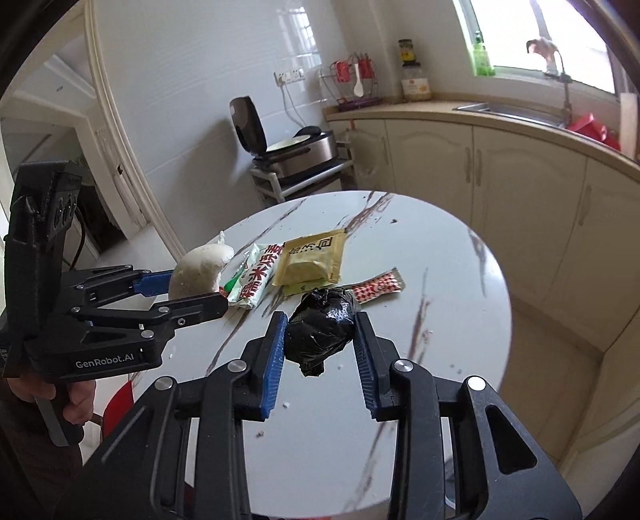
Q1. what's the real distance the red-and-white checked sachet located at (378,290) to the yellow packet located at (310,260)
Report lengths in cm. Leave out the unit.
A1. 8.8

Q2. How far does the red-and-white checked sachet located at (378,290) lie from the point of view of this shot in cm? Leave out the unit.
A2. 26.5

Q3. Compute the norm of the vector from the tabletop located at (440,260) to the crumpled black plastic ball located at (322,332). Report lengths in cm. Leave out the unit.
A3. 22.9

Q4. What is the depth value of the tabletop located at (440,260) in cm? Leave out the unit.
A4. 27.8

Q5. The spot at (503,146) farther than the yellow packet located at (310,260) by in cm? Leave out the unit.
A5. 25.0

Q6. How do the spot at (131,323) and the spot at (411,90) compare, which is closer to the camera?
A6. spot at (131,323)

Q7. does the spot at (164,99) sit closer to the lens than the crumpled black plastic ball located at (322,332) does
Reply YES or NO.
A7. NO.

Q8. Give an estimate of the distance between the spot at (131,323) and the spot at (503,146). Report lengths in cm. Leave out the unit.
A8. 90.2

